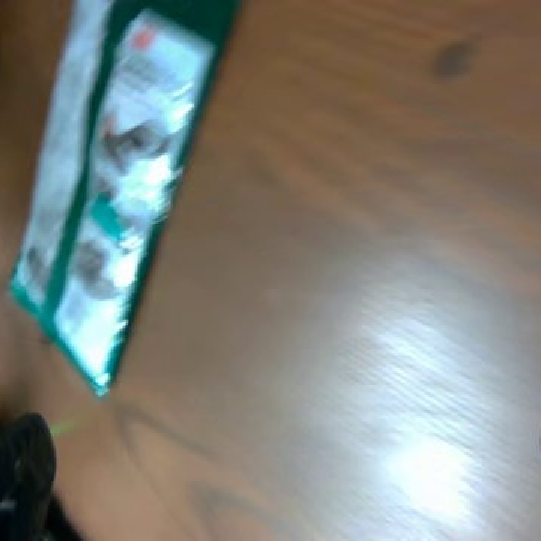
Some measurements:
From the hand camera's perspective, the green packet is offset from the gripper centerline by 2.9 inches up.
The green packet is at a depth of 10.9 inches.
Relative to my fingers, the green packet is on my left.
